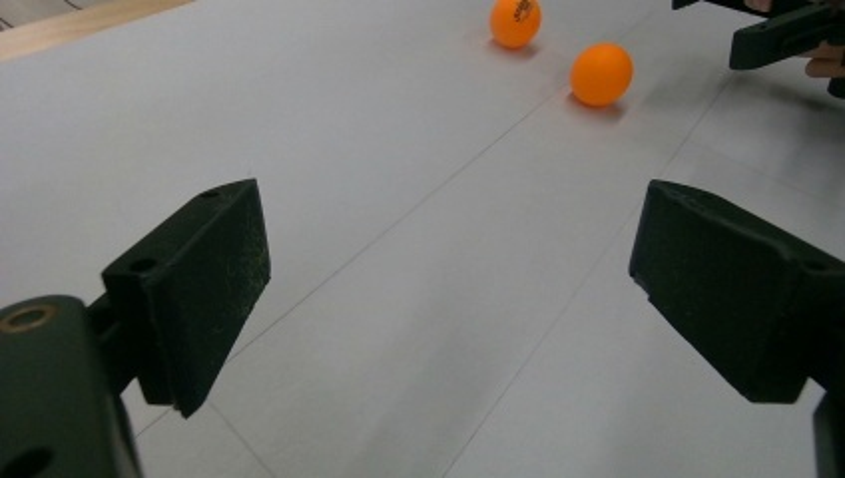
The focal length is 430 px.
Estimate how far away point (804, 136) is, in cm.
30.3
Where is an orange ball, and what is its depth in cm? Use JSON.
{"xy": [602, 66], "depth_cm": 28.1}
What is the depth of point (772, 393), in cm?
6.9
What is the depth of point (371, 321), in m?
0.19
